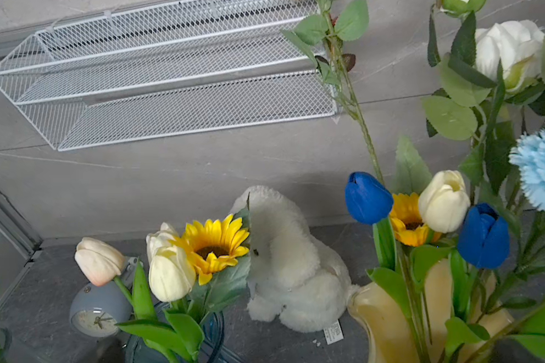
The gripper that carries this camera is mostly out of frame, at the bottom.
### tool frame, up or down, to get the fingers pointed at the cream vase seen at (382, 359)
down

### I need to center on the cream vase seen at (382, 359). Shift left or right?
right

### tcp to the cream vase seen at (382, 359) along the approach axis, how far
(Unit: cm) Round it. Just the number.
14

